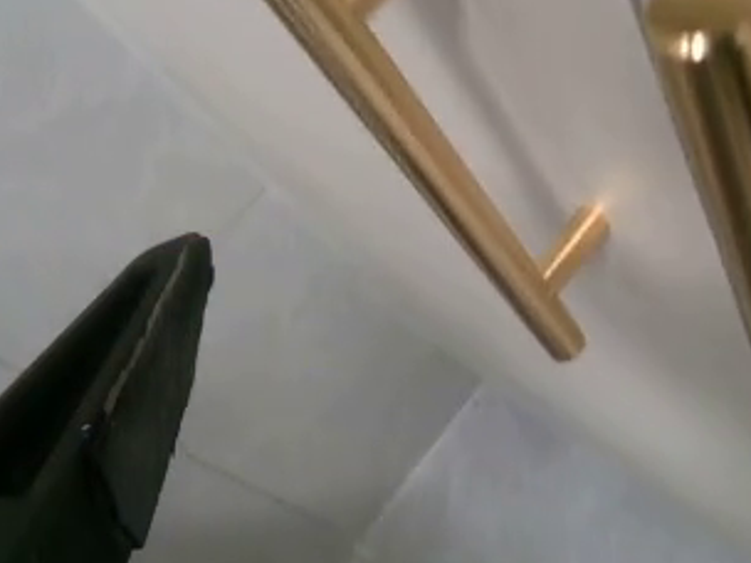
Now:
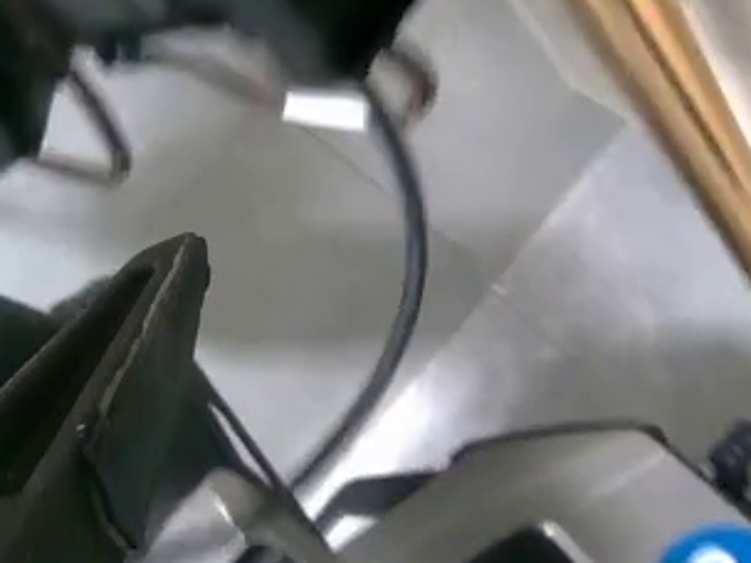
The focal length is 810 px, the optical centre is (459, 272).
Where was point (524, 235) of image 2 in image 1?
[387, 492]
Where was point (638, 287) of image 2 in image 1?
[507, 555]
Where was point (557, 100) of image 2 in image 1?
[414, 357]
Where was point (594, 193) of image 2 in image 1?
[459, 445]
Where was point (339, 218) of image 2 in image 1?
[172, 509]
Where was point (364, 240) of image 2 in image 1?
[203, 527]
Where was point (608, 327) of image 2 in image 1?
out of view
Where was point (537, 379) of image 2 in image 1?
out of view
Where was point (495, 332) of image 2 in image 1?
out of view
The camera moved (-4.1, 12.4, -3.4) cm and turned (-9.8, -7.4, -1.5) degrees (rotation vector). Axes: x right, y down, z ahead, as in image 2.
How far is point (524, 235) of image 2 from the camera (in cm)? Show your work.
Same point in image 1: (387, 492)
Lens distortion: small
Corrected for the turn = (387, 492) rotated by (9.8, 7.4, 1.5) degrees = (489, 347)
Shift in y = 347 − 235 = 112 px
Pixels from centre = 347 − 272 = 75 px
Depth = (focal length × move down − pixels from centre × move ahead) / shift = (810 × 12.4 − 75 × (-3.4)) / 112 = (10044 − (-255)) / 112 = 10299 / 112 = 92.0 cm
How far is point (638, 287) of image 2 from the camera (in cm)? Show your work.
Same point in image 1: (507, 555)
Lens distortion: small
Corrected for the turn = (507, 555) rotated by (9.8, 7.4, 1.5) degrees = (604, 412)
Shift in y = 412 − 287 = 125 px
Pixels from centre = 412 − 272 = 140 px
Depth = (focal length × move down − pixels from centre × move ahead) / shift = (810 × 12.4 − 140 × (-3.4)) / 125 = (10044 − (-476)) / 125 = 10520 / 125 = 84.2 cm
